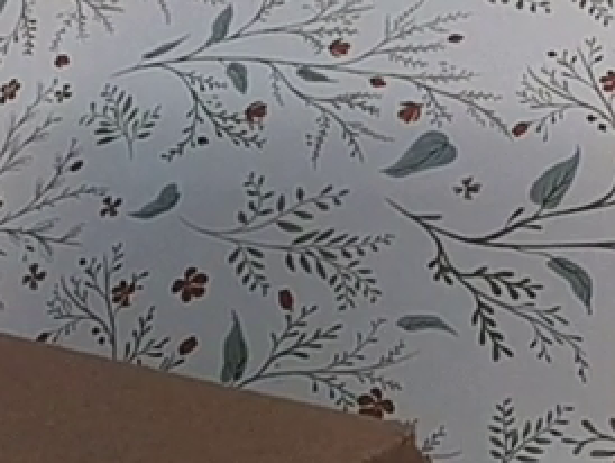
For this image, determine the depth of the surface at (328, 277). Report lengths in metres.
0.331 metres
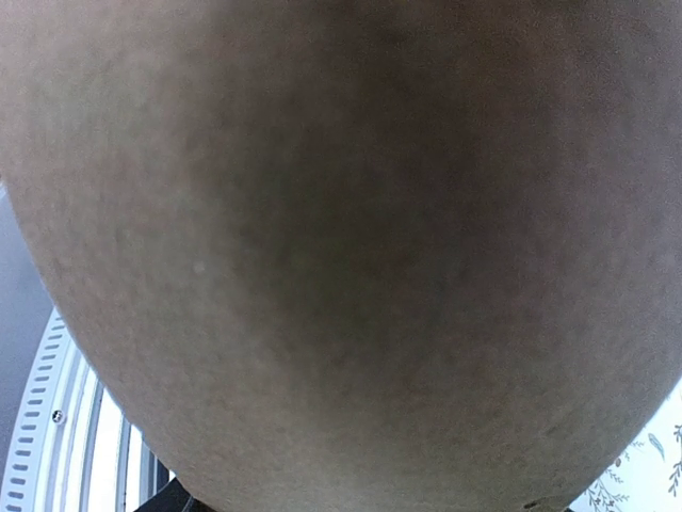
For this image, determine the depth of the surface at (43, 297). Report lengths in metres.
0.284 metres
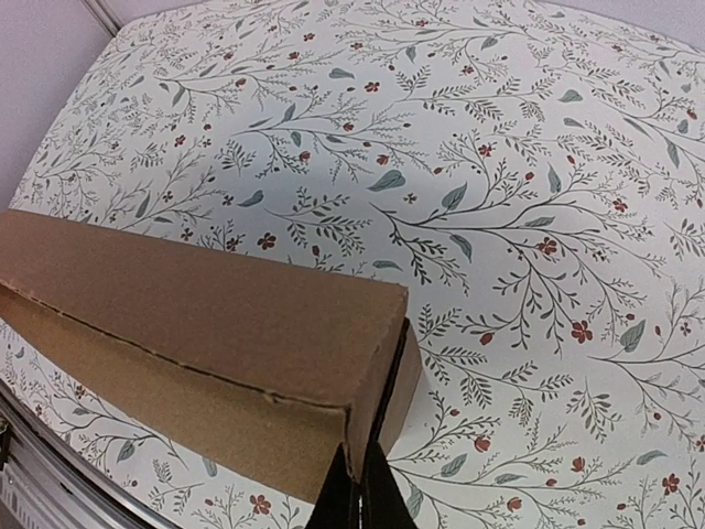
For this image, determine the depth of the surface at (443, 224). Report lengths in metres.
0.307 metres
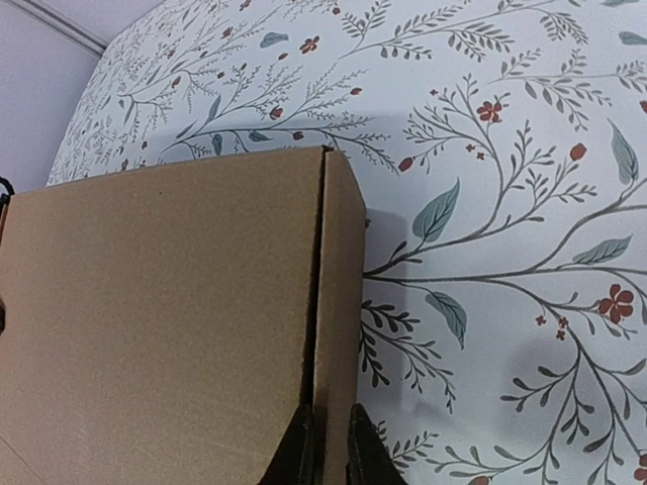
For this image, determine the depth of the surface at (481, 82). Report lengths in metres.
0.154 metres
